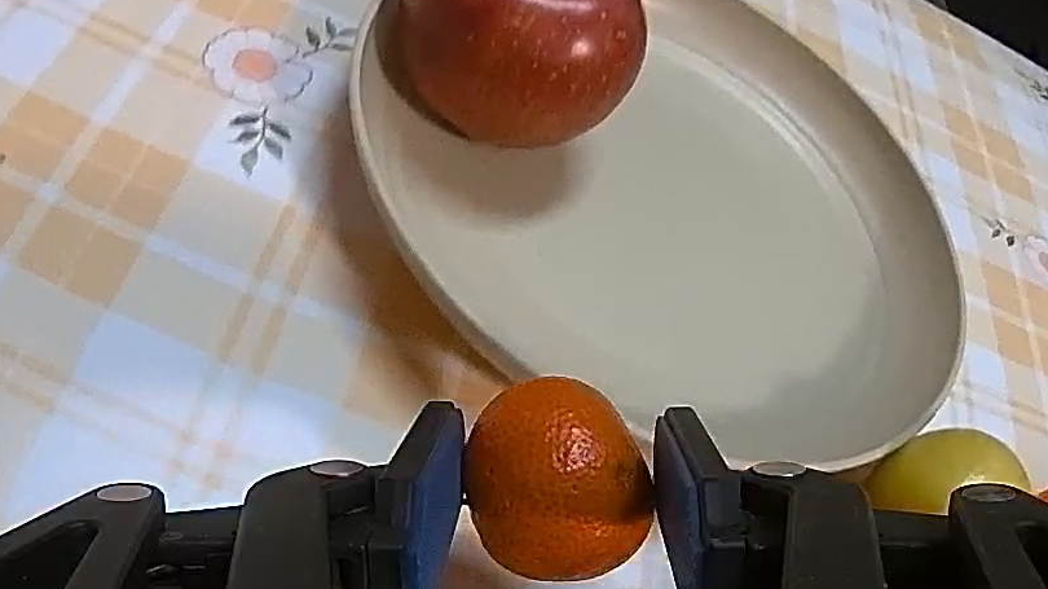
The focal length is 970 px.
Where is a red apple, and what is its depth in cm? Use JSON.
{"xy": [523, 29], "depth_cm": 23.1}
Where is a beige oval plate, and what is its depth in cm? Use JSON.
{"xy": [704, 255], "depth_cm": 28.0}
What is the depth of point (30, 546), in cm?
8.2
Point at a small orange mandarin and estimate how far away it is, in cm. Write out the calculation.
Pixel: (562, 482)
Edge pixels: (559, 378), (559, 581)
Apparent size = 581 - 378 = 203 px
Physical size: about 3.2 cm
Depth = focal length * physical size / apparent size = 970 * 3.2 / 203 = 15.3 cm
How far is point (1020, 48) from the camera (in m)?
1.245
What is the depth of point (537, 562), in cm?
14.2
